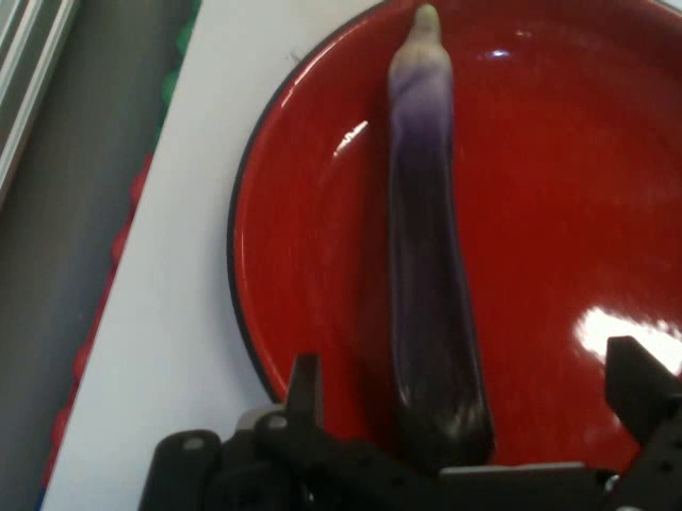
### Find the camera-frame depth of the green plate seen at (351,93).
No green plate in view, so I can't say.

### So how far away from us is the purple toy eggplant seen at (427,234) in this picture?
about 26.5 cm

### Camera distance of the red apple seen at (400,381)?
This image doesn't seem to have a red apple in it.

